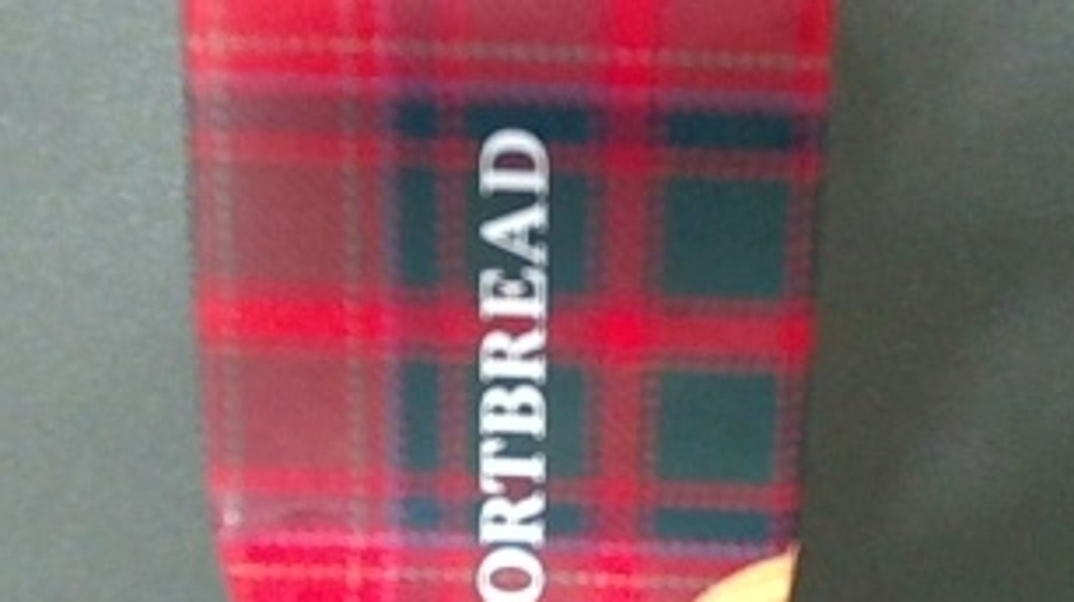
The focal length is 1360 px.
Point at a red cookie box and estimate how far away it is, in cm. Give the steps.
Pixel: (509, 334)
Opposite edges: (208, 470), (795, 470)
Apparent size = 795 - 208 = 587 px
Real size ≈ 3.5 cm
Distance from the camera = focal length × real size / apparent size = 1360 × 3.5 / 587 = 8.1 cm
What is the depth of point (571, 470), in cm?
8.1
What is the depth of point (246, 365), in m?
0.079
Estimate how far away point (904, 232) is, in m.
0.185
